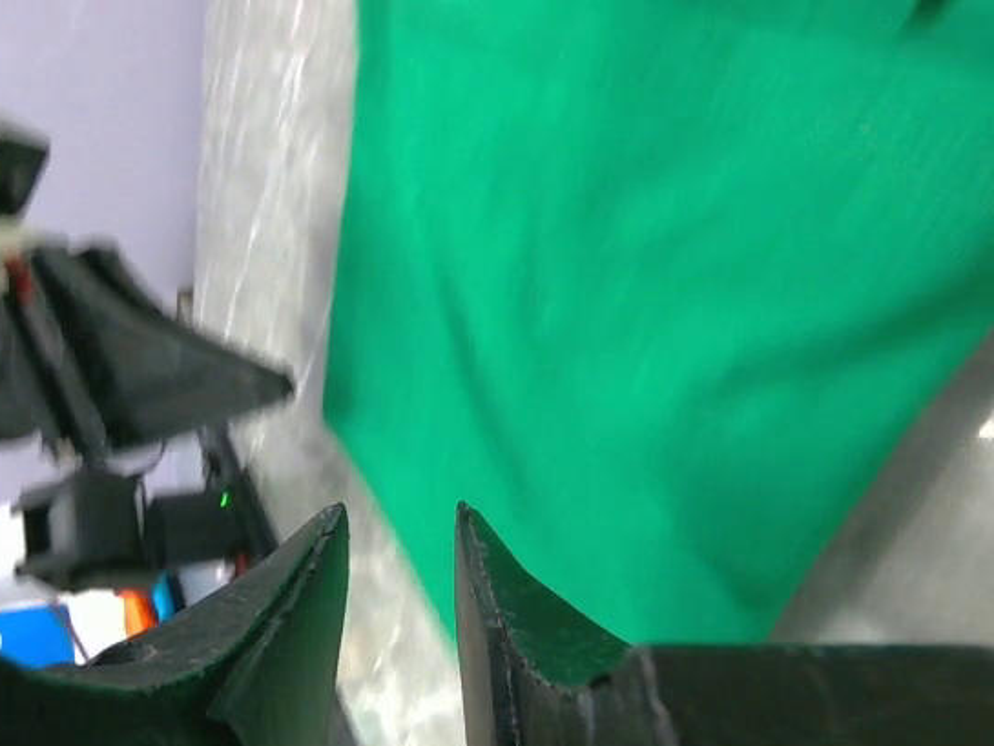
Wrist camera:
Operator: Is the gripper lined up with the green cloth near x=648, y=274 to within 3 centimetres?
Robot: no
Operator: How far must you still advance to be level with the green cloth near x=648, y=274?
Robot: 57 millimetres.
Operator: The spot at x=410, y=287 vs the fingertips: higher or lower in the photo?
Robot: Higher.
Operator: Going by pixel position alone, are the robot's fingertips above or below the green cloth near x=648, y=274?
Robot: Below.
